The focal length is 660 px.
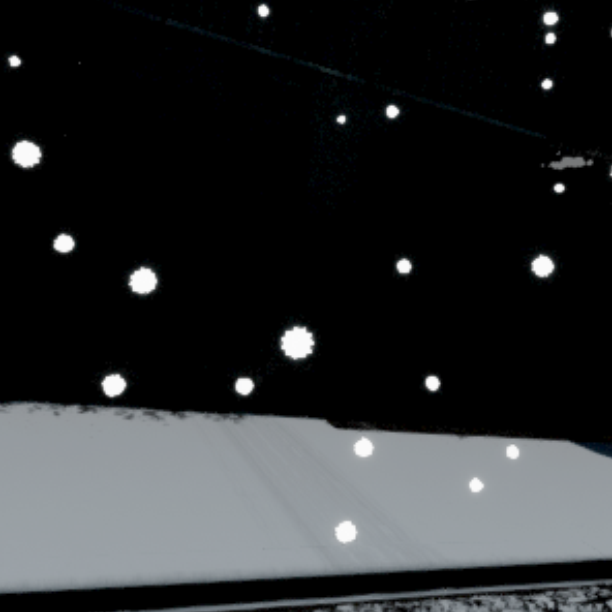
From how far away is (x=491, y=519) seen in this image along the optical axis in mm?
6507

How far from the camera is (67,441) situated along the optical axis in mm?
7220

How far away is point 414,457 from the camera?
836 centimetres

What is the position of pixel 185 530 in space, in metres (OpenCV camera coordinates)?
(-0.86, 1.66, 5.42)

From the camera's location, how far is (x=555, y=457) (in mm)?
9382

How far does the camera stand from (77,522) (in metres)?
5.36

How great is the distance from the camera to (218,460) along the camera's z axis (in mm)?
7259

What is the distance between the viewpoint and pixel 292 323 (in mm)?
9460

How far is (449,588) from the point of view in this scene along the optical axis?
539 cm

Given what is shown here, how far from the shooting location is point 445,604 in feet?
16.8

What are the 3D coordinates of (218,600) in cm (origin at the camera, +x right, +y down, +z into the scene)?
(-54, 193, 477)
